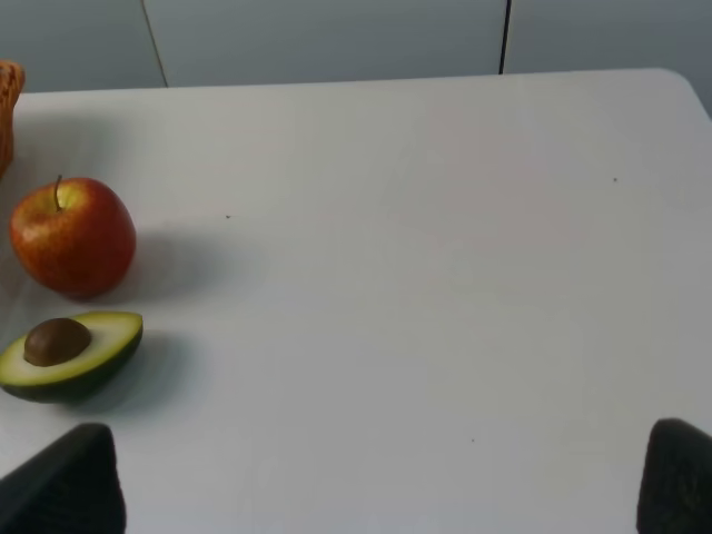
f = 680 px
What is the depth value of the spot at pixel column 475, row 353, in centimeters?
It's about 45.4 cm away.

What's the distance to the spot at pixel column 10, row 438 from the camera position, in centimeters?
Around 42.0 cm.

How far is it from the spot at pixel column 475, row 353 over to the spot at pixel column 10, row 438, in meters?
They're about 0.297 m apart.

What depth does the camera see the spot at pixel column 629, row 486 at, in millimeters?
Roughly 391 mm from the viewpoint.

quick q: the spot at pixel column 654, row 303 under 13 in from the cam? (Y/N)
N.

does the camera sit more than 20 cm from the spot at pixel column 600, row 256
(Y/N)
Y.

